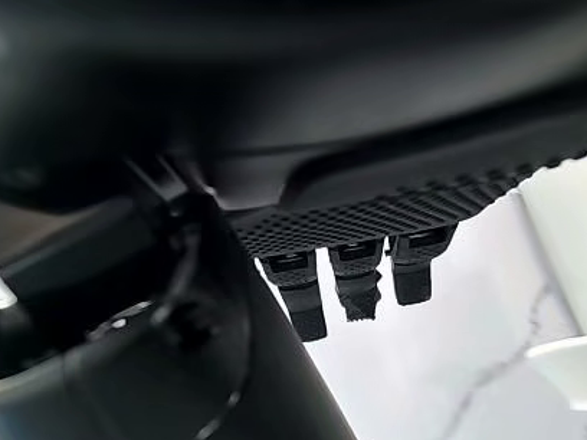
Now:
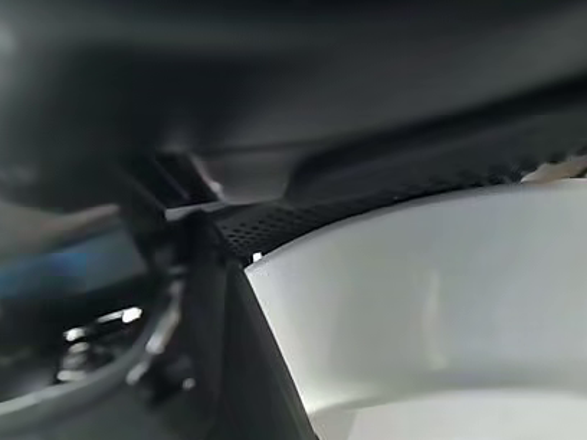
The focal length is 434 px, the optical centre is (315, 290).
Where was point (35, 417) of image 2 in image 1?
moved
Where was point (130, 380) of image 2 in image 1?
moved
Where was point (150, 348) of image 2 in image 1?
moved
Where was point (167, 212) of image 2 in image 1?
moved
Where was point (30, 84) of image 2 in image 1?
on the gripper
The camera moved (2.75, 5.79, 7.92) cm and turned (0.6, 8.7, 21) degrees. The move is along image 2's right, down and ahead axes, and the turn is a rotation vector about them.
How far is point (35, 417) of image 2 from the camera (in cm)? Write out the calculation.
In image 1: it moved, so can't triangulate
Estimated depth ≈ 4.8 cm
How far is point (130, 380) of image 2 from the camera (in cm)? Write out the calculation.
In image 1: it moved, so can't triangulate
Estimated depth ≈ 4.8 cm
